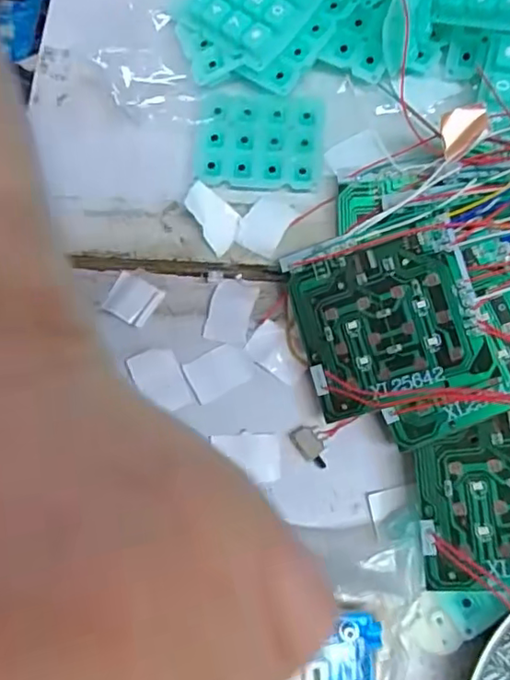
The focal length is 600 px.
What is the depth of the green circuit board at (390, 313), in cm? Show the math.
Opposite edges: (302, 346), (475, 296)
Physical span ≈ 7.3 cm
Apparent span = sqrt((475 - 302)^2 + (346 - 296)^2) = 180 px
Distance from the camera = focal length * physical span / apparent span = 600 * 7.3 / 180 = 24.3 cm
